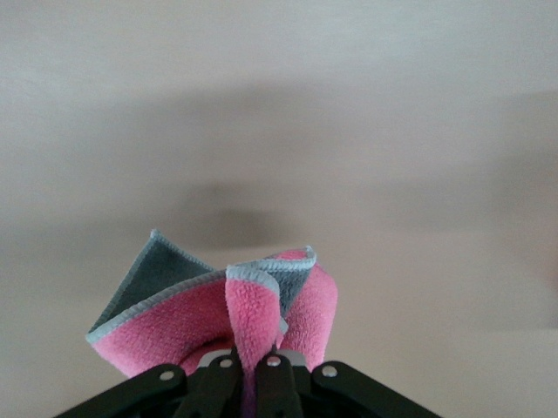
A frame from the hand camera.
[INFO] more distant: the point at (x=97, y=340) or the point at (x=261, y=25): point at (x=261, y=25)
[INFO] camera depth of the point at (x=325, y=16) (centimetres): 35
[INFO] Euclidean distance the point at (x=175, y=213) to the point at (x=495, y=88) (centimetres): 41
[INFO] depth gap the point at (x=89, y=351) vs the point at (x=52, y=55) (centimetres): 17
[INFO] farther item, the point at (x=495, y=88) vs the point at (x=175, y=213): point at (x=175, y=213)
